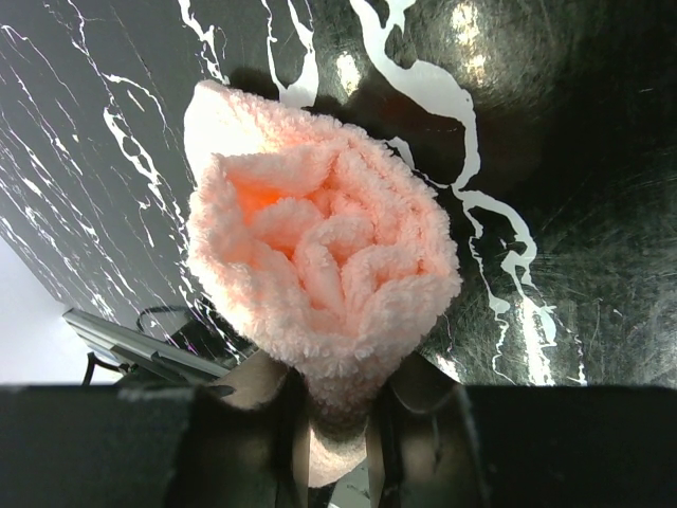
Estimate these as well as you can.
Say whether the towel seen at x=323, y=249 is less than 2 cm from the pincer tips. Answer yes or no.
no
